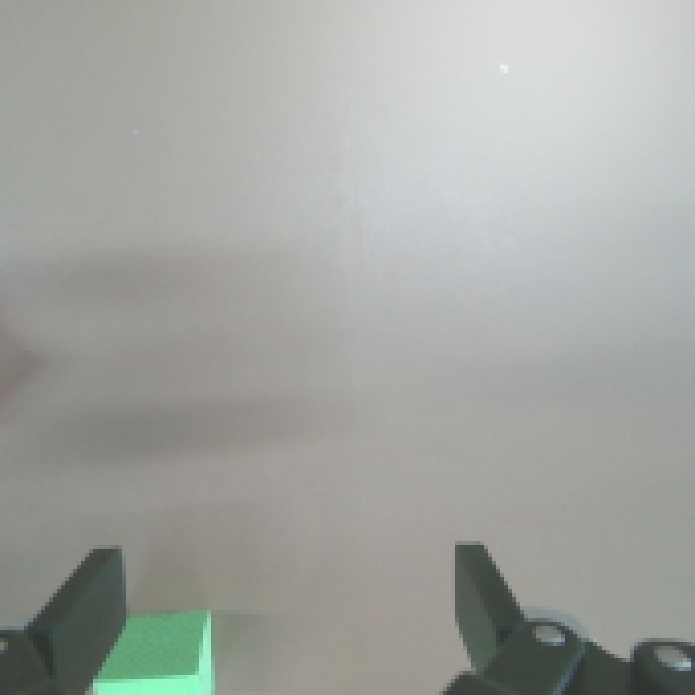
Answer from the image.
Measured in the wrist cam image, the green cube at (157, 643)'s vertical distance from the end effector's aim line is 147 mm down.
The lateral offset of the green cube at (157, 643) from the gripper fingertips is 95 mm to the left.
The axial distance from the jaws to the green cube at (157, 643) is 173 mm.
